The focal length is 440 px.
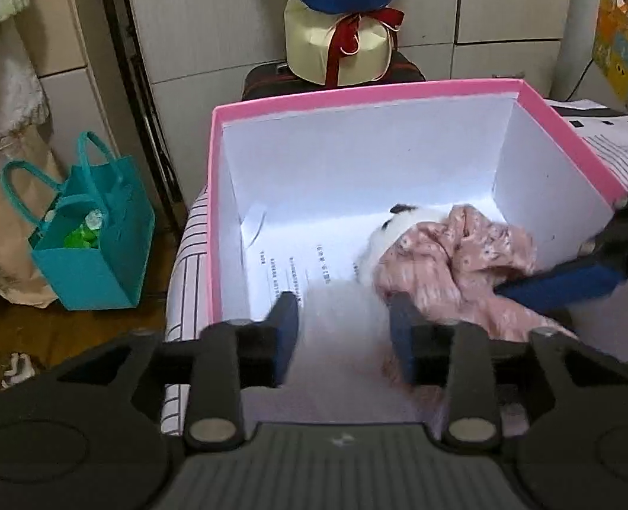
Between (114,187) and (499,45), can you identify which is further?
(499,45)

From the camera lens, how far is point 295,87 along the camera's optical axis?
75.4 centimetres

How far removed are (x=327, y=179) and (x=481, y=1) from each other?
846 mm

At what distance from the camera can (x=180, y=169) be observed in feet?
3.415

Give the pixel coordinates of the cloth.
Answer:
(460, 260)

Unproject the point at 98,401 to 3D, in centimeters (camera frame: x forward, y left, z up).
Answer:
(6.7, 3.7, -2.6)

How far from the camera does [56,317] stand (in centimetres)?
104.7

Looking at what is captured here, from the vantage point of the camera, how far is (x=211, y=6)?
76.2 cm

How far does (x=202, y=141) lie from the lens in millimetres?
995

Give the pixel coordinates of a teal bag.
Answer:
(93,237)

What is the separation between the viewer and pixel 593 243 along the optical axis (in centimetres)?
15.1

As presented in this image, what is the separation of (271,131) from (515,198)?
18.1 cm

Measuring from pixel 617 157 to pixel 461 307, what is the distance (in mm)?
361

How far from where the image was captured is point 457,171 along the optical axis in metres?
0.309

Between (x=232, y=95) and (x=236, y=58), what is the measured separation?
87mm

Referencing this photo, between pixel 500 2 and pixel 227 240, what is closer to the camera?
pixel 227 240

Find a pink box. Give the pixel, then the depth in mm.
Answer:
[567,130], 223 mm

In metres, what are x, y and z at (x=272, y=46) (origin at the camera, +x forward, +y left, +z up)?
(0.853, 0.091, 0.433)

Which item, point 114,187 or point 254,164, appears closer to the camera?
point 254,164

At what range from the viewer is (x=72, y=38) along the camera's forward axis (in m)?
0.831

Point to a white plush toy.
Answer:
(383, 237)
